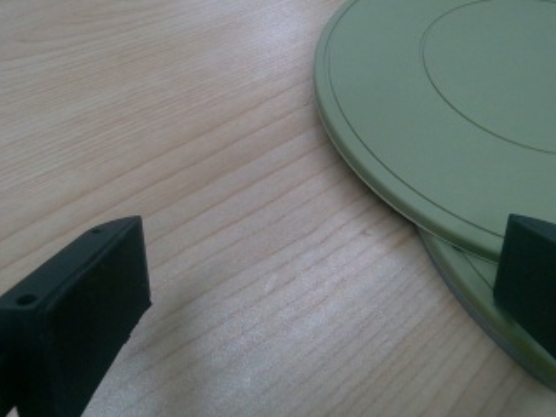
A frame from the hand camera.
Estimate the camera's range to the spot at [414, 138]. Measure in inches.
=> 4.8
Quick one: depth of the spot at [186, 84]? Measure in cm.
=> 15.8
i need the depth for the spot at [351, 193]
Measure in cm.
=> 12.9
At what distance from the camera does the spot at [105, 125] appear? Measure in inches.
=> 5.8
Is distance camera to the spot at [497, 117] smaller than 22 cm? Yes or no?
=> yes
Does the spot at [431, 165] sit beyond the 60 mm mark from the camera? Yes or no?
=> yes
